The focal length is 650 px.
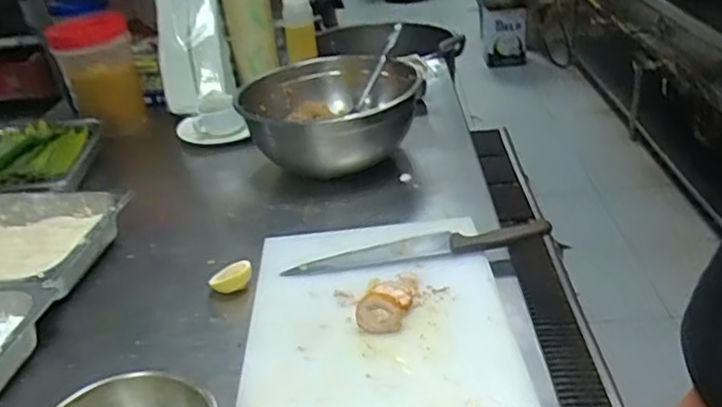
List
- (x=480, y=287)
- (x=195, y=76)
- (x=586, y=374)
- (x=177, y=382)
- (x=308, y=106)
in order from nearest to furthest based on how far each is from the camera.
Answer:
(x=177, y=382) < (x=480, y=287) < (x=308, y=106) < (x=195, y=76) < (x=586, y=374)

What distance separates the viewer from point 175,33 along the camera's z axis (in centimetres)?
158.3

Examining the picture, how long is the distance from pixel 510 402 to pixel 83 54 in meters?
1.236

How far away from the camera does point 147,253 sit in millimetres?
1031

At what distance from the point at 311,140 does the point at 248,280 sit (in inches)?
11.23

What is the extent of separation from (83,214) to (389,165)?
54.1 cm

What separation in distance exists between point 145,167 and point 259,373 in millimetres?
736

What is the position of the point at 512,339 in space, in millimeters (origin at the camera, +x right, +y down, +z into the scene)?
(172, 155, 741)

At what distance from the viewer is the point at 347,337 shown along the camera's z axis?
0.767 m

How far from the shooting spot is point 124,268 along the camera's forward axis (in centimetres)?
100.1

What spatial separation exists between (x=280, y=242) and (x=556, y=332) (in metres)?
1.492

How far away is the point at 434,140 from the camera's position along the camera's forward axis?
129.7 centimetres

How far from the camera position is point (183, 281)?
0.941 meters

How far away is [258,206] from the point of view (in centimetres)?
115.6

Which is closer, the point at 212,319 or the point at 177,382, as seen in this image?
the point at 177,382

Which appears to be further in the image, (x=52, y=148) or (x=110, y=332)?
(x=52, y=148)

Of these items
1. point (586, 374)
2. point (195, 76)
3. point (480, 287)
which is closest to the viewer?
point (480, 287)

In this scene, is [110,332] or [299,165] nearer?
[110,332]

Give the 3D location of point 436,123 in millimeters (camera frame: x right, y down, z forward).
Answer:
(159, -168, 1367)

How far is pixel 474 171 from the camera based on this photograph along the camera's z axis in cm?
116.6

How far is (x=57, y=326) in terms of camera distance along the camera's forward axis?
862 mm

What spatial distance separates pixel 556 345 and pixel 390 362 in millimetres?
1547

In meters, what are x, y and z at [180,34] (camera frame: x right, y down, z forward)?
(-0.439, -0.412, 1.582)
